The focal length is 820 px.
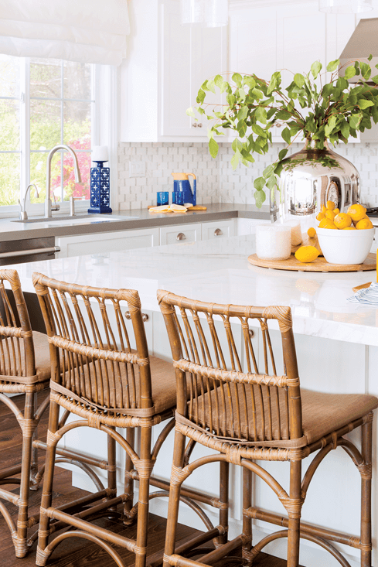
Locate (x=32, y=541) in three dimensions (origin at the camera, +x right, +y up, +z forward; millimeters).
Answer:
(-516, -849, 2765)

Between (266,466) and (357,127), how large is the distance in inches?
49.7

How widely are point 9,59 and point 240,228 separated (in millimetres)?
1918

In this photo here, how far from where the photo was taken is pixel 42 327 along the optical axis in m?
4.75

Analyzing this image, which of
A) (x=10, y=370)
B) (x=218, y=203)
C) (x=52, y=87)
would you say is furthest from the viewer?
(x=218, y=203)

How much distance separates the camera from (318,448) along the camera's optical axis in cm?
212

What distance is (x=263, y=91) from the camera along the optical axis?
302 centimetres

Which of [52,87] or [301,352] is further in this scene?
[52,87]

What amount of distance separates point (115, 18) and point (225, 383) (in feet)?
12.9

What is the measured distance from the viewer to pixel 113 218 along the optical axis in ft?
16.6

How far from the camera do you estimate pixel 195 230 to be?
17.8 ft

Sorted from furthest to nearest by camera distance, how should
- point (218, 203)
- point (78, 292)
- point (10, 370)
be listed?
point (218, 203)
point (10, 370)
point (78, 292)

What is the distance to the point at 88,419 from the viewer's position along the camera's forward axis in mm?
2437

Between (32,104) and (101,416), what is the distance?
3269mm

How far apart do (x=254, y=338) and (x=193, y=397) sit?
1.37 ft

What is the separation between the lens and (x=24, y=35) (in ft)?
16.0

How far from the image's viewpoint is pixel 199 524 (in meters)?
2.87

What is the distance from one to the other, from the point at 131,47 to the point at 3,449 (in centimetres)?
310

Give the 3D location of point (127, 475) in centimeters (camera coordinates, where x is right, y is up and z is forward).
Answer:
(-21, -66, 286)

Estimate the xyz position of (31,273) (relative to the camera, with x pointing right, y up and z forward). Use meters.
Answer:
(-0.53, 0.03, 2.75)

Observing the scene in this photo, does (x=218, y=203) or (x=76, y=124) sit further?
(x=218, y=203)

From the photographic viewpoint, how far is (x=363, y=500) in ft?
7.70
